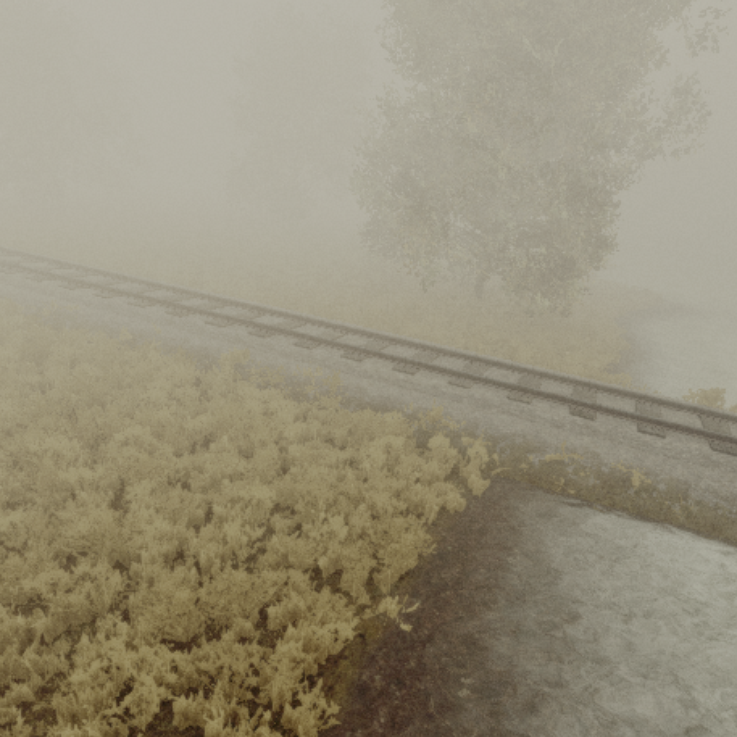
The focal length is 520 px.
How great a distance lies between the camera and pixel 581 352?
1754 centimetres

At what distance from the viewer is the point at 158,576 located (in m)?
5.91

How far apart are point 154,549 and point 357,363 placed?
7.19 metres

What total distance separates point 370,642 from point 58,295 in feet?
48.6

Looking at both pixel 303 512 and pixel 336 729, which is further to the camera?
pixel 303 512

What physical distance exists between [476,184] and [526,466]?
13.6 m

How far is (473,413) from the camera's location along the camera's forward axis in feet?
35.6

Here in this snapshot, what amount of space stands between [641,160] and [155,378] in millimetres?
23593

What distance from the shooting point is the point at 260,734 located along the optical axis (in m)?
4.33

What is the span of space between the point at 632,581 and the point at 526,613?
79.5 inches

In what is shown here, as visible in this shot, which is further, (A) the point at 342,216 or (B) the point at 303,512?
(A) the point at 342,216

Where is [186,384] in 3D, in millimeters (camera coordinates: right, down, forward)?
(-3812, 392, 11161)

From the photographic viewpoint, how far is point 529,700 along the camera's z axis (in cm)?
511

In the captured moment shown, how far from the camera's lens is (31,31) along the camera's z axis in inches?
1339

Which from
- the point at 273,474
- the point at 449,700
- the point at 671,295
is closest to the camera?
the point at 449,700

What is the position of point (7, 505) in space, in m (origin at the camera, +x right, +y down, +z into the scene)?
(-5.04, 1.96, 7.43)

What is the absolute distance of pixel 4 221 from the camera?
1215 inches

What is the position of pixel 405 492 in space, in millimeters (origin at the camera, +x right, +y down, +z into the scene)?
(622, 2058, 8284)

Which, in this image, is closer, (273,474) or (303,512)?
(303,512)

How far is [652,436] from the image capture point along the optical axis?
10.2 m

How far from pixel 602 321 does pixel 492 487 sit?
55.3 feet

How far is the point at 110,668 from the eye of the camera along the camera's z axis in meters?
4.81

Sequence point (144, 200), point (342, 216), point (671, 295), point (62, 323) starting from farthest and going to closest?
point (342, 216) > point (144, 200) > point (671, 295) > point (62, 323)
